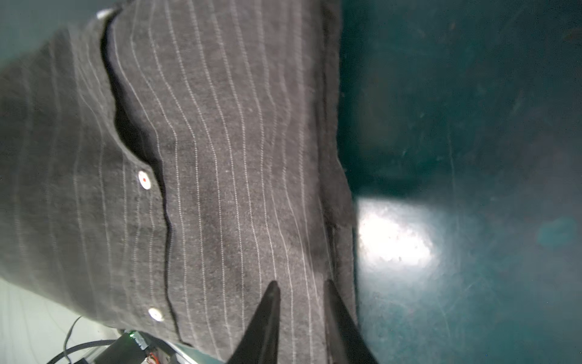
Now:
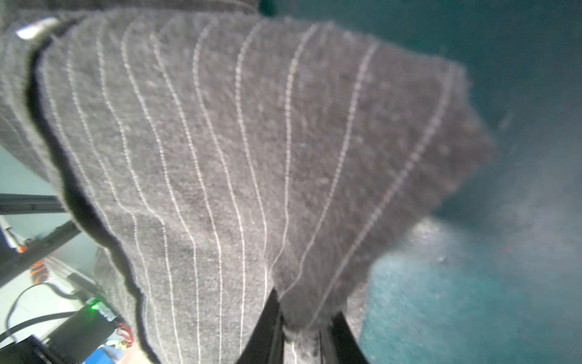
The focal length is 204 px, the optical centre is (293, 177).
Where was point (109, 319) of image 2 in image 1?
[142, 348]
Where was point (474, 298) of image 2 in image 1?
[397, 341]
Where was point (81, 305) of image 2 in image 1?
[117, 335]
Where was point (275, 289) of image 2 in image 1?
moved
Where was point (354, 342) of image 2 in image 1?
on the gripper
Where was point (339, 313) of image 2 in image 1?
on the gripper
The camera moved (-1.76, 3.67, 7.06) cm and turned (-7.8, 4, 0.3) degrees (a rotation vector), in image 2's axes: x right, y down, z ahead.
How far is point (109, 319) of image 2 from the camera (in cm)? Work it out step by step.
Same point in image 1: (142, 348)
Lens distortion: small, but non-square pixels can throw off triangulation
Estimated depth ≈ 32.6 cm
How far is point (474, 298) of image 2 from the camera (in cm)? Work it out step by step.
Same point in image 1: (397, 341)
Lens distortion: small, but non-square pixels can throw off triangulation
Estimated depth ≈ 9.0 cm
